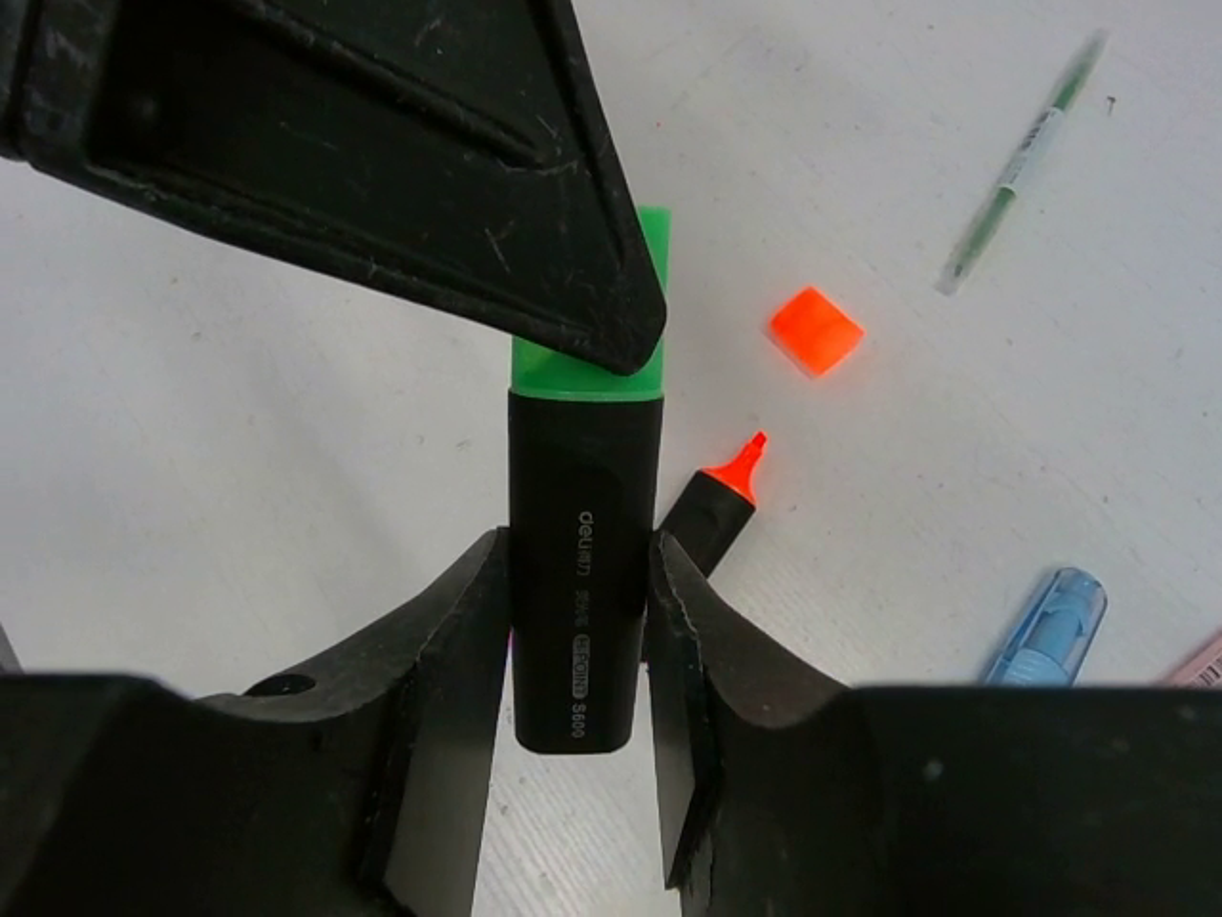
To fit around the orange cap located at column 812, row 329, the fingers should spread 3 centimeters.
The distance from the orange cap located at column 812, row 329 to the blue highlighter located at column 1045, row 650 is 15 centimeters.
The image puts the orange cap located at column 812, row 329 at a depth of 31 centimeters.
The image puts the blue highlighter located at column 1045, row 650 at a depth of 26 centimeters.
